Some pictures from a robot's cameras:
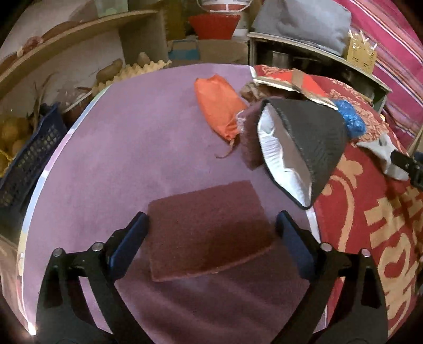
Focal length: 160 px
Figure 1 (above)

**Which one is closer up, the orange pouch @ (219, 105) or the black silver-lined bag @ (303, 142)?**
The black silver-lined bag is closer.

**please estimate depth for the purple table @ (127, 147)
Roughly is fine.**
0.17m, roughly.

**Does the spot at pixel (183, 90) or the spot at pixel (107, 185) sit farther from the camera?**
The more distant is the spot at pixel (183, 90).

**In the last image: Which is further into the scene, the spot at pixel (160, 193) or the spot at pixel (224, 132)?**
The spot at pixel (224, 132) is farther.

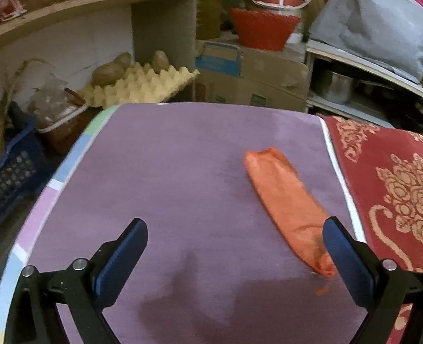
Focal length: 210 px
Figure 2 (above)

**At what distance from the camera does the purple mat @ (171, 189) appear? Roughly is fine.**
Estimated at 0.22m.

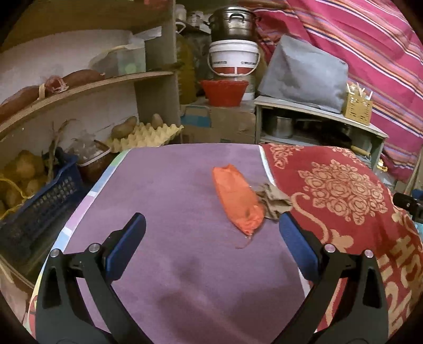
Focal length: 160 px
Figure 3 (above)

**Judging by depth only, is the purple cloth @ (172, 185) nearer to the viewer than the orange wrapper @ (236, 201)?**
no

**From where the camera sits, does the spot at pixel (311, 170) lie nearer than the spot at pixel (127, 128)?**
yes

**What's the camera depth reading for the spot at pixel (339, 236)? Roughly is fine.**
Somewhere near 0.17m.

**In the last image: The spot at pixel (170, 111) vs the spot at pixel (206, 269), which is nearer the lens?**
The spot at pixel (206, 269) is nearer.

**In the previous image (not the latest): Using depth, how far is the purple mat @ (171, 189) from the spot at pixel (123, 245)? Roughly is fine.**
Estimated: 0.13m.

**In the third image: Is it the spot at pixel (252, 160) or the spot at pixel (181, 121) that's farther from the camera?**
Looks like the spot at pixel (181, 121).

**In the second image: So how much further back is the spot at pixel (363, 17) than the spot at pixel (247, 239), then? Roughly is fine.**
Something like 0.27m.

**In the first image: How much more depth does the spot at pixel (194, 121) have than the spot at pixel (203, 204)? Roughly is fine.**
Just about 0.08m.

